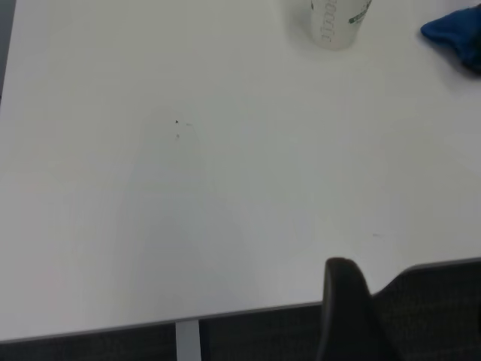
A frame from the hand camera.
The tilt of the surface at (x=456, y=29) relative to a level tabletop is 30 degrees.
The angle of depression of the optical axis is 63 degrees.
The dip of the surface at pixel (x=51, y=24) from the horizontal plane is 0 degrees.
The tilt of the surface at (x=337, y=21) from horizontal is 74 degrees.
